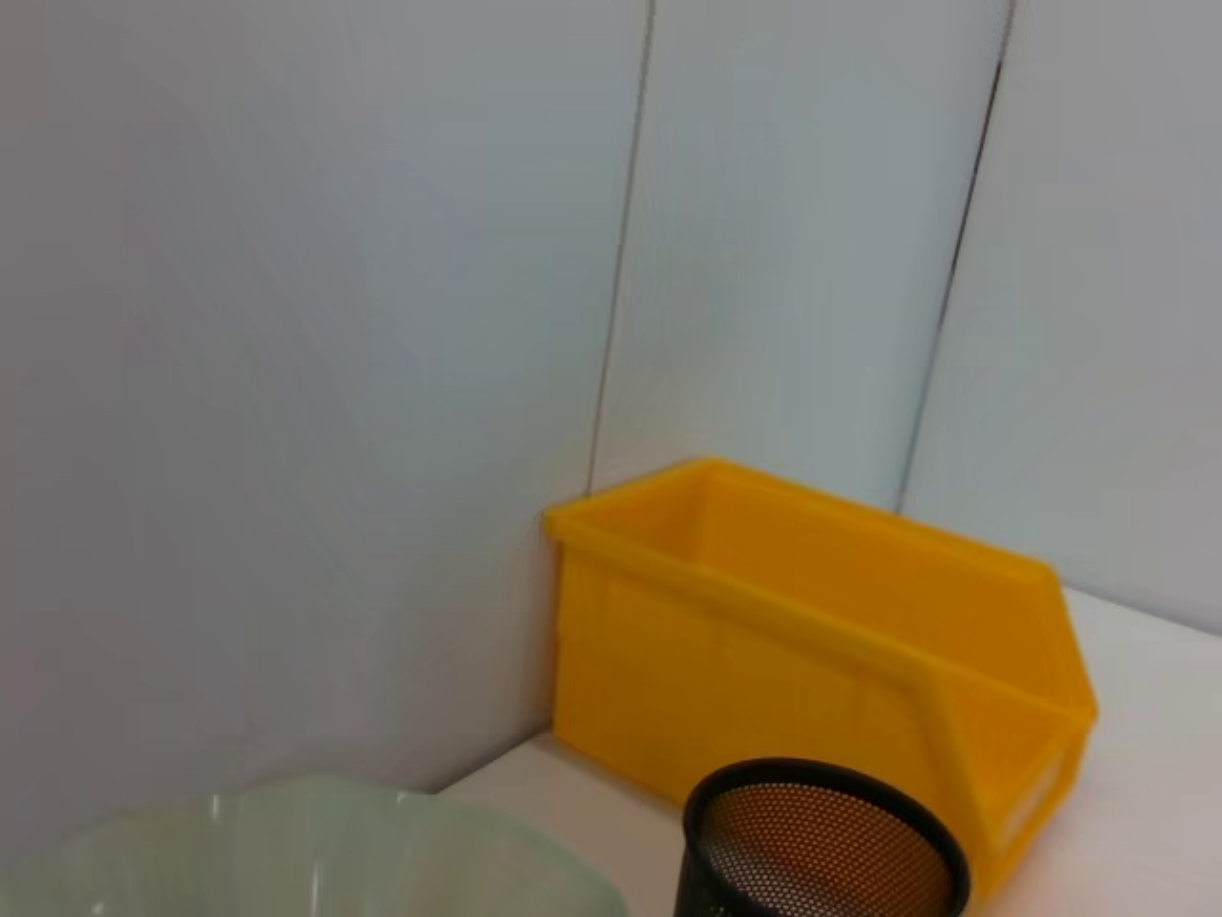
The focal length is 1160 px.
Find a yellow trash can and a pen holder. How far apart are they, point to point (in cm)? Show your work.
Yellow trash can: at (821, 652), depth ≈ 44.9 cm
Pen holder: at (821, 841), depth ≈ 38.3 cm
Difference across the image ≈ 5.3 cm
Depth difference = 44.9 - 38.3 = 6.6 cm
Straight-line distance = √(difference across the image² + depth difference²) = √(5.3² + 6.6²) = 8.5 cm
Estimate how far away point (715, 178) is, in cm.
55.6
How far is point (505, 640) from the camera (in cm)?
53.2
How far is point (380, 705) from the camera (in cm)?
47.6
